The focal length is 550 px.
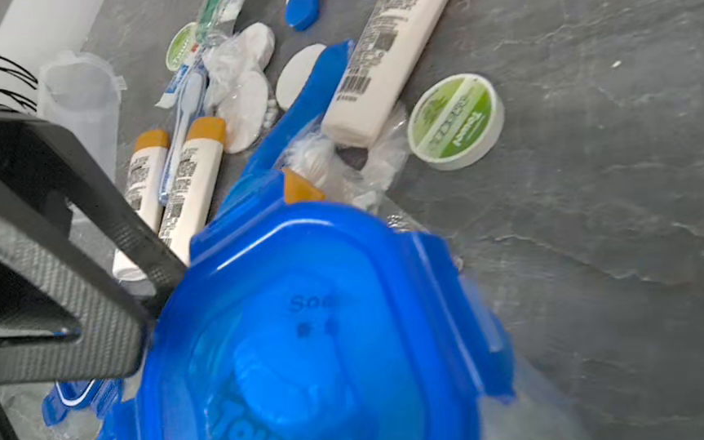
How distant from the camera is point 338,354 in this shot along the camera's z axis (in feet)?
0.37

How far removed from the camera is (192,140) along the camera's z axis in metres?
0.39

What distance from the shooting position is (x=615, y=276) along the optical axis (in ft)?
0.77

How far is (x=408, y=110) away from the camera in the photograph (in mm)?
321

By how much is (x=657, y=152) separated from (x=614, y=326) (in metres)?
0.07

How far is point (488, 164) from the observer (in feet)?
0.93

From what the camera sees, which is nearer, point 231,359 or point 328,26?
point 231,359

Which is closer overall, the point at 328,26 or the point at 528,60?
the point at 528,60

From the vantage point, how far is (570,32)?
0.941ft

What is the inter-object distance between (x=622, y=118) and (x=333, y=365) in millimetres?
196

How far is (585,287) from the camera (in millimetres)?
239

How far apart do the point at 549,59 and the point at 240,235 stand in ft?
0.67

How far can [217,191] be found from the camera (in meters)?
0.39

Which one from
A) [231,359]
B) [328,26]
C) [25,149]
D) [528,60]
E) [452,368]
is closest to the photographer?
[452,368]

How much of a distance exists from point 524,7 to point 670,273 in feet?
0.48

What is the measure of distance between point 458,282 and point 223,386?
2.19 inches

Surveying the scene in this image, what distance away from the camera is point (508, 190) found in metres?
0.27

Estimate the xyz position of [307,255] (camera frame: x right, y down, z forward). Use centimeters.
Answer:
(-1.1, 0.8, 12.6)

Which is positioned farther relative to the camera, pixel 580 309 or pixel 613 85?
pixel 613 85

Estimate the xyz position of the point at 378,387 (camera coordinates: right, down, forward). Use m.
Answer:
(0.004, 0.030, 0.105)

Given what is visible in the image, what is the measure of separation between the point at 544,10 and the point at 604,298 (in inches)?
5.55

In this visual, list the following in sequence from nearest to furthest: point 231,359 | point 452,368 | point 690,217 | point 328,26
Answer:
point 452,368, point 231,359, point 690,217, point 328,26

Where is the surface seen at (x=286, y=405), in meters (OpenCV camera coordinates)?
(-0.014, 0.036, 0.112)
